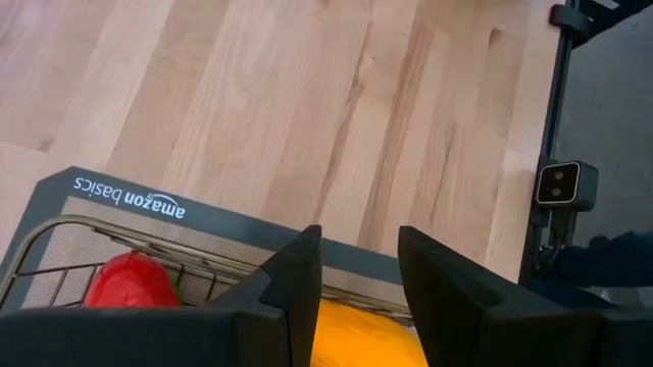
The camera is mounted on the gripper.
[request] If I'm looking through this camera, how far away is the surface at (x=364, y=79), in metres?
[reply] It's about 0.344 metres away.
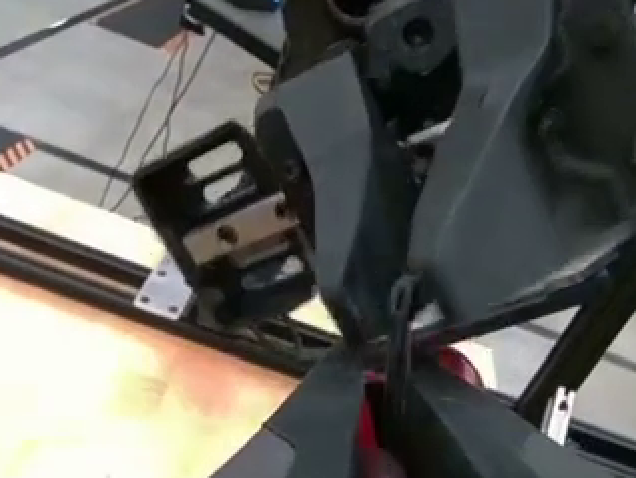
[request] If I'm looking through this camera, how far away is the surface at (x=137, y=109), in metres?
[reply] It's about 3.112 metres away.
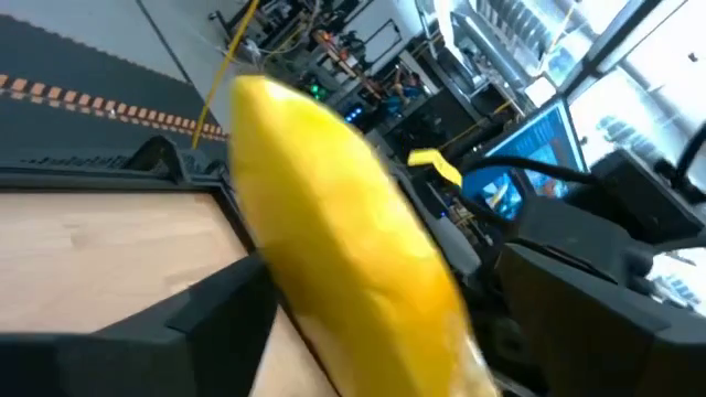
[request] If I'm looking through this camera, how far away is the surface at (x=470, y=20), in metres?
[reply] It's about 4.696 metres away.
